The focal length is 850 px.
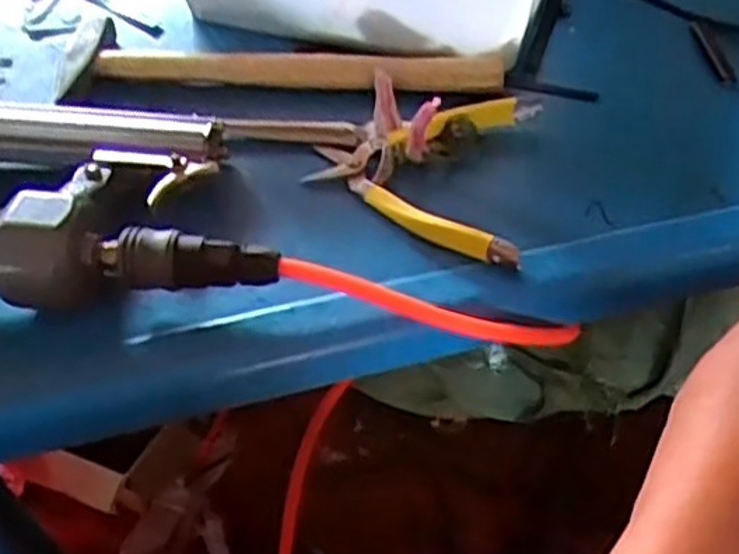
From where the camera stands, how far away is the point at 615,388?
91.3cm

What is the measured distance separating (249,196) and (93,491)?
0.488m

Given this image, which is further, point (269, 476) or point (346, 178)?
point (269, 476)

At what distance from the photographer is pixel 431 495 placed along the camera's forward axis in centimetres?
88.1

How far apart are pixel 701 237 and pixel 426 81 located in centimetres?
19.6

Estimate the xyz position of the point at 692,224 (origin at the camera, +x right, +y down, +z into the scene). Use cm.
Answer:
(17.1, -2.8, 44.2)

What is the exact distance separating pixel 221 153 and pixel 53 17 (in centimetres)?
21.7

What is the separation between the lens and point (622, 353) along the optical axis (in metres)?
0.883

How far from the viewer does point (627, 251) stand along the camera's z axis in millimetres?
439

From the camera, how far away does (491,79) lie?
0.530 meters

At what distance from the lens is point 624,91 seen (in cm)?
56.3

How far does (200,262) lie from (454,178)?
164mm

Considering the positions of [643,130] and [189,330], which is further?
[643,130]

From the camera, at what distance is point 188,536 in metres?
0.892

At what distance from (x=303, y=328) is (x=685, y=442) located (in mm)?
188

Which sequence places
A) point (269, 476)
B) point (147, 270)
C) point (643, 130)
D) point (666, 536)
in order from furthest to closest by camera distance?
point (269, 476) → point (643, 130) → point (147, 270) → point (666, 536)

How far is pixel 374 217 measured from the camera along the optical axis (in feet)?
1.511

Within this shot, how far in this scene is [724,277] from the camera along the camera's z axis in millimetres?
443

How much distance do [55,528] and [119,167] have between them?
568 mm

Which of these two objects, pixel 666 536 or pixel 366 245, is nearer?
pixel 666 536

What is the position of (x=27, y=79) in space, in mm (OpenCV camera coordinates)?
(-224, -130, 566)

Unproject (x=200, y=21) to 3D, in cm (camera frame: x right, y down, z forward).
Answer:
(-11.9, -18.1, 60.6)

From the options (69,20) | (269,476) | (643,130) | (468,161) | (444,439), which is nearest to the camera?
(468,161)
